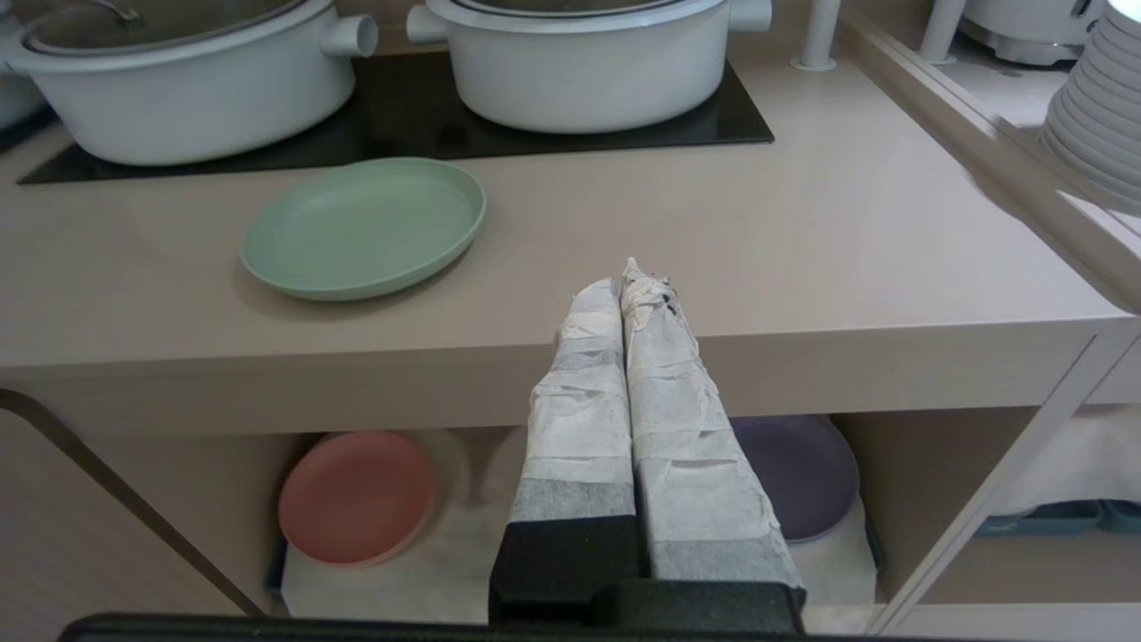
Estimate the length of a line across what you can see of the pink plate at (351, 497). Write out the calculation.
Physical size ≈ 19.5 cm
Endpoints: (280, 497), (434, 497)
Apparent size = 434 - 280 = 154 px
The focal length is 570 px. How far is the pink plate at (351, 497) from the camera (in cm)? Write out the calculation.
Depth = focal length · physical size / apparent size = 570 · 19.5 / 154 = 72.2 cm
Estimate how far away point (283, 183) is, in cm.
53.3
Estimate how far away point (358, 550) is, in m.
0.697
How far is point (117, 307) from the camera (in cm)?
41.4
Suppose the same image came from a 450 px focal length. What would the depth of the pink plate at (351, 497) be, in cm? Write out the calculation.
Depth = focal length · physical size / apparent size = 450 · 19.5 / 154 = 57.0 cm
